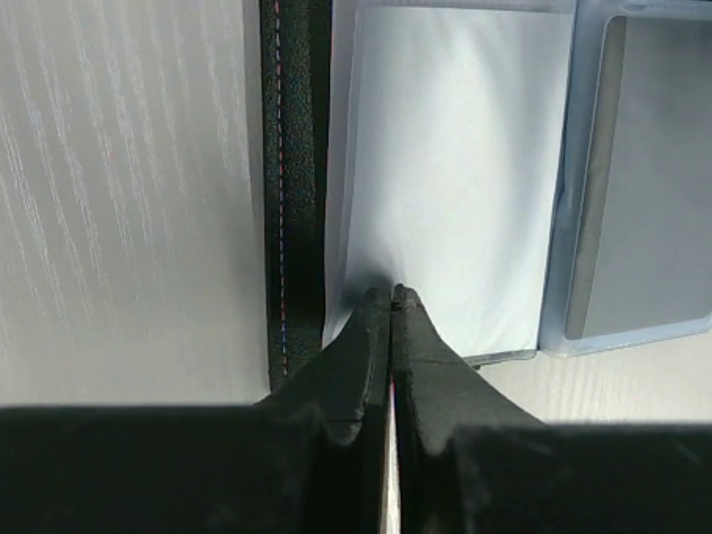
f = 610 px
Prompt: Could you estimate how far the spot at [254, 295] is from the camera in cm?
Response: 14.3 cm

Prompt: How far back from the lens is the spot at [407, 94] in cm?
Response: 13.1 cm

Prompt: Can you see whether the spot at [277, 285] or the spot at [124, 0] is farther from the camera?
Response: The spot at [277, 285]

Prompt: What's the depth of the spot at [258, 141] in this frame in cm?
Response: 13.1 cm

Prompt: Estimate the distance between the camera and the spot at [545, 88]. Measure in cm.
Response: 14.2 cm

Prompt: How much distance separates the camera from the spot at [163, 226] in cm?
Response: 13.0 cm

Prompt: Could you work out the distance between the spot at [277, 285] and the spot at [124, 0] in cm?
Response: 6.7 cm

